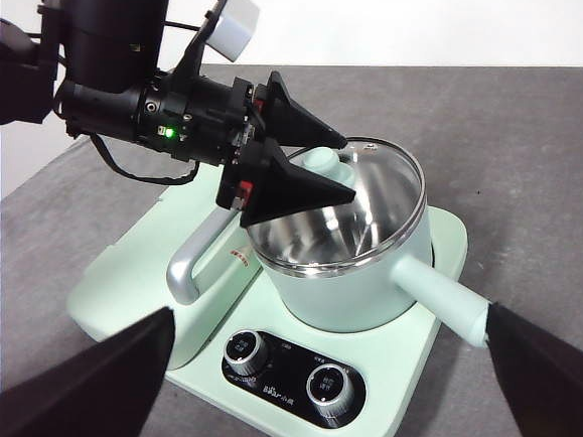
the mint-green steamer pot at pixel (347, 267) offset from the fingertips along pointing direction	0.19 m
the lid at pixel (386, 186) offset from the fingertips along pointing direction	0.28 m
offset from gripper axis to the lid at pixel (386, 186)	right: 0.05 m, down: 0.06 m
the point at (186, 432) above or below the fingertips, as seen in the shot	below
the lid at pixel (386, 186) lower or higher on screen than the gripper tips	higher
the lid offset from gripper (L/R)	right: 0.05 m
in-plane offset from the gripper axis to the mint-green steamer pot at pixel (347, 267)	right: 0.01 m, down: 0.09 m
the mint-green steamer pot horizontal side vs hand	right
